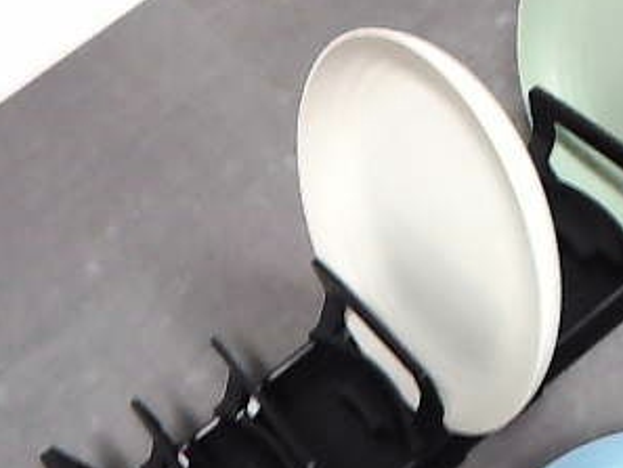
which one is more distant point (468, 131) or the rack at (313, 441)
The rack at (313, 441).
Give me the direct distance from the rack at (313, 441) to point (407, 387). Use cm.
About 6.5 cm.
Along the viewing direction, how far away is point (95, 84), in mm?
About 813 mm.
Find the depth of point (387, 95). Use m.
About 0.473 m.
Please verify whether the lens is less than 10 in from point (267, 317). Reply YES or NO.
NO.
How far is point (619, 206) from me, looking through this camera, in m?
About 0.523 m.
